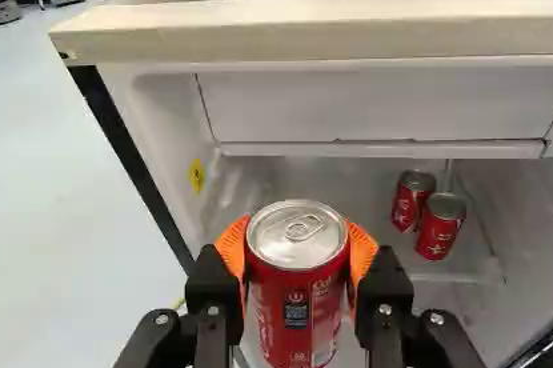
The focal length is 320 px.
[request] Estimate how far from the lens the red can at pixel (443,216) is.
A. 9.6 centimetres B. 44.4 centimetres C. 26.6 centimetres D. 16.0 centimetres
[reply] B
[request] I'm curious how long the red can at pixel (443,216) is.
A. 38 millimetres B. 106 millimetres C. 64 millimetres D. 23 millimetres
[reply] B
